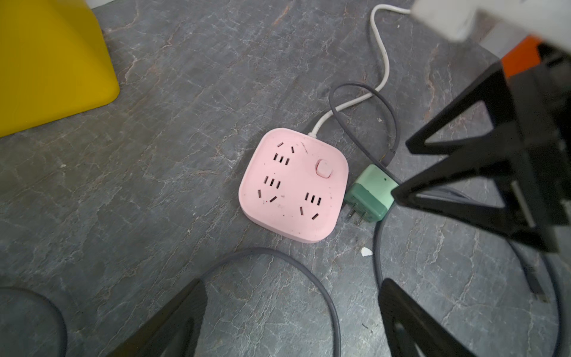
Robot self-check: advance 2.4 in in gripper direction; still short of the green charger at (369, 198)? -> Yes.
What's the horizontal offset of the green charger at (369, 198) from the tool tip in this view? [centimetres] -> 7.9 cm to the right.
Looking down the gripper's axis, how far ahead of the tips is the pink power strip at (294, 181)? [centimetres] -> 10.8 cm.
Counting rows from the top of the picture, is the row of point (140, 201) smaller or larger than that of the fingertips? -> Smaller.
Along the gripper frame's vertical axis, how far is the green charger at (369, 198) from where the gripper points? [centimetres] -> 2.0 cm down.
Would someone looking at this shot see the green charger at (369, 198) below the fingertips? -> No.
